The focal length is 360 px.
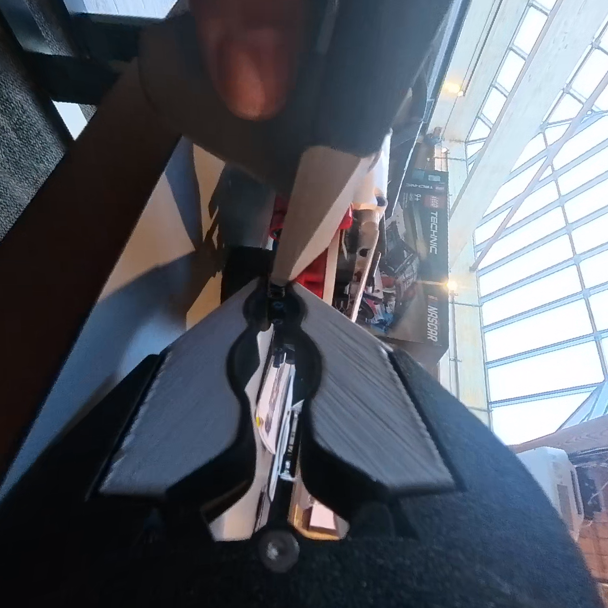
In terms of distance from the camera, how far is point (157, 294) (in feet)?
0.353

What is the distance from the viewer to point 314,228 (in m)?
0.102

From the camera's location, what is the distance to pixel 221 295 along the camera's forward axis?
0.173 meters

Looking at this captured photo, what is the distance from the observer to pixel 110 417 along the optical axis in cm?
7.3

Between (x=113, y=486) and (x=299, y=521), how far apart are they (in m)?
0.578

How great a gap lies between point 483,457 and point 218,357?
6.3 centimetres

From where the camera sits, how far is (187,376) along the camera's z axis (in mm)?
86

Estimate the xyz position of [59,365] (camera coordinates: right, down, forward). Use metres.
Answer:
(-0.050, 0.013, 0.070)

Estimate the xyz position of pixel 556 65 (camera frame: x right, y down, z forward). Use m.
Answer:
(3.269, -3.116, 5.143)

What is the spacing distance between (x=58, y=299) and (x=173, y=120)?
0.172ft

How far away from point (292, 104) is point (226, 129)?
0.019 m

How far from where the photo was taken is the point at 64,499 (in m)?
0.058

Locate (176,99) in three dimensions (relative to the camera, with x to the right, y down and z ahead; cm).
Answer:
(-3.2, -5.0, 8.8)

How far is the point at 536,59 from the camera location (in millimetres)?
5126

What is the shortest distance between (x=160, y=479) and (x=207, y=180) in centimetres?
10.8

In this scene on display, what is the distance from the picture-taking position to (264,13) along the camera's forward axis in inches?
2.65

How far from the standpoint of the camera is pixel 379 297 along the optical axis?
26.53 inches
